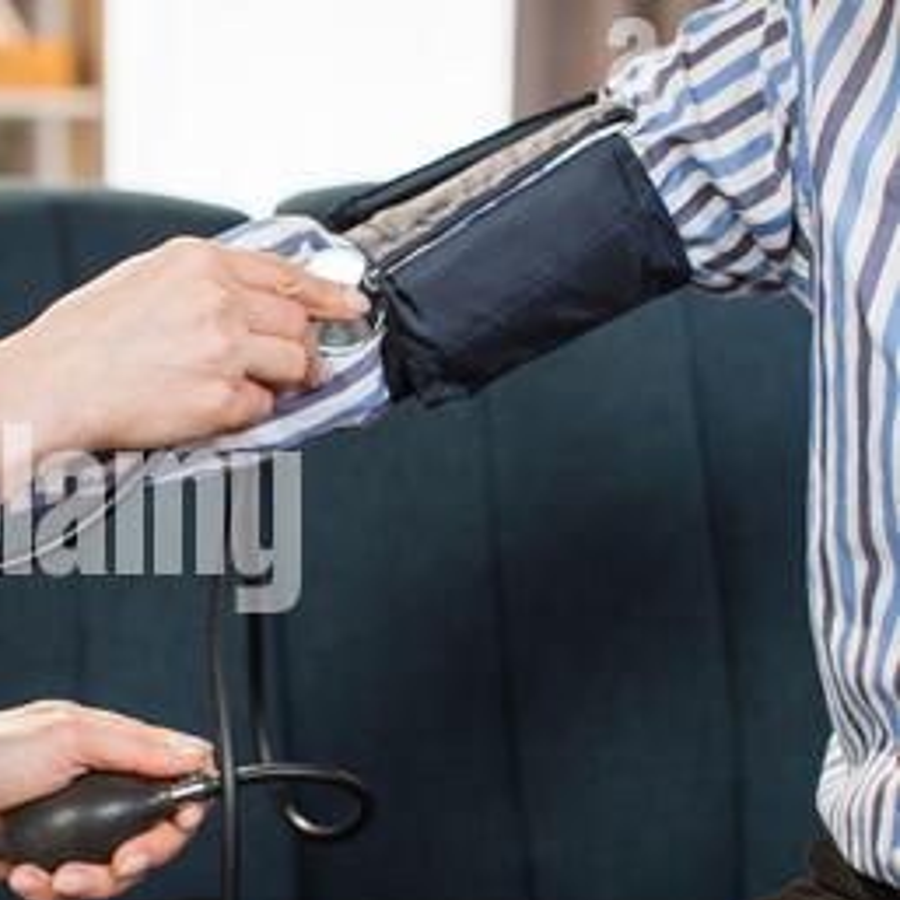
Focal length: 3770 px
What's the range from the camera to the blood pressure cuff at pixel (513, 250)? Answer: 1.73m.
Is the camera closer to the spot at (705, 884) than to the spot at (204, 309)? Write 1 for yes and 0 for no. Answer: 0
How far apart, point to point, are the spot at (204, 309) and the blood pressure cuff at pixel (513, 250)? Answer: 0.24m.
